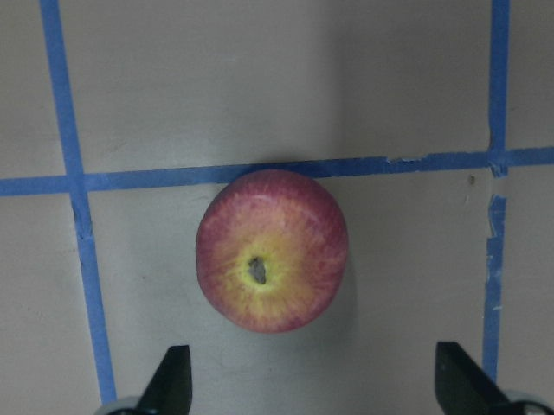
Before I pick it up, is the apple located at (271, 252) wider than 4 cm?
yep
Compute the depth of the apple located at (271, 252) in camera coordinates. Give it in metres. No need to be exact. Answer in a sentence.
Looking through the camera, the apple located at (271, 252) is about 0.18 m away.
